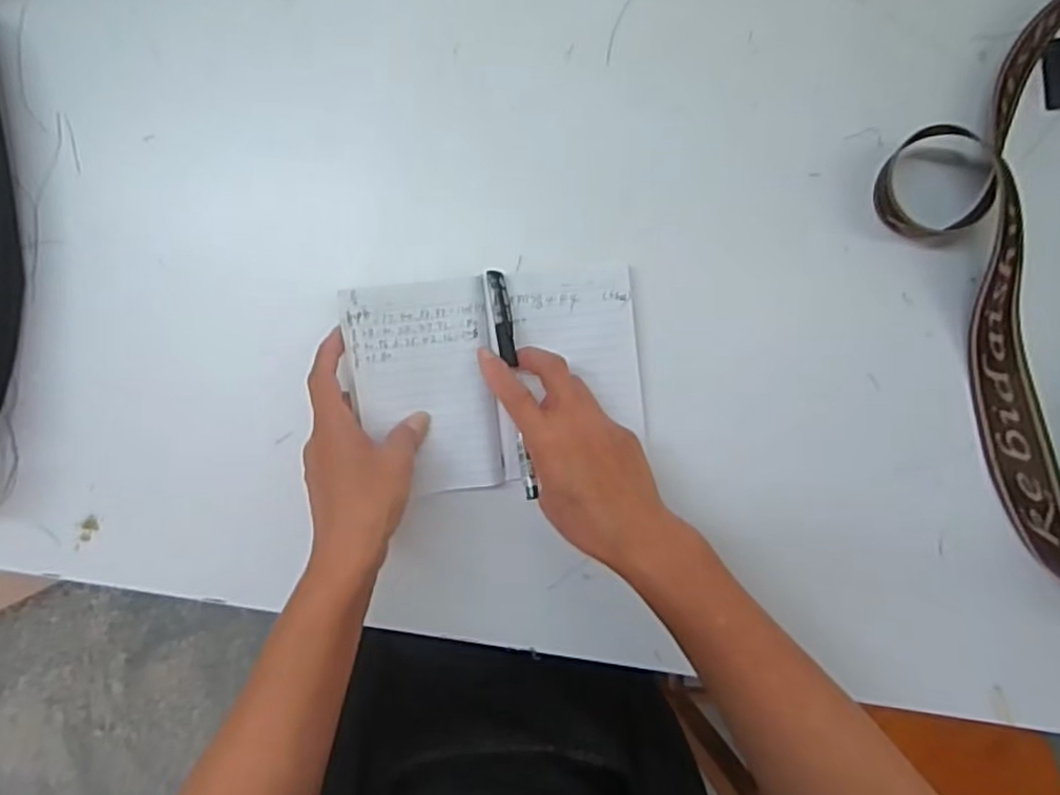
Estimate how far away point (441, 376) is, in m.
0.44
